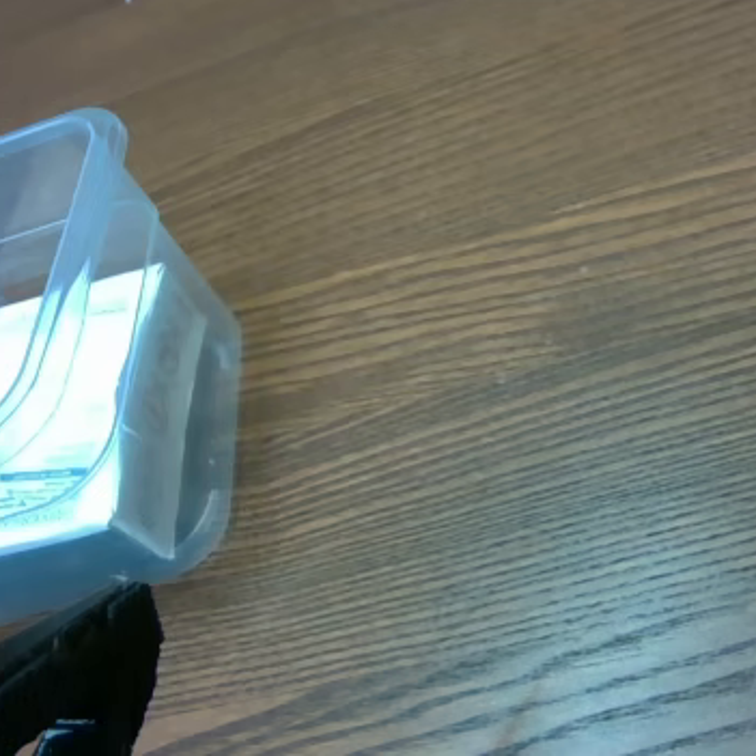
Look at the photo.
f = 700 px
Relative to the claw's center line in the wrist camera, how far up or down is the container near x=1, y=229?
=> 1.1 cm up
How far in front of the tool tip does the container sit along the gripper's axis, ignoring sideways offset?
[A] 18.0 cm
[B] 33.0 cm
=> [A]
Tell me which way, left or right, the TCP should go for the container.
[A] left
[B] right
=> [A]
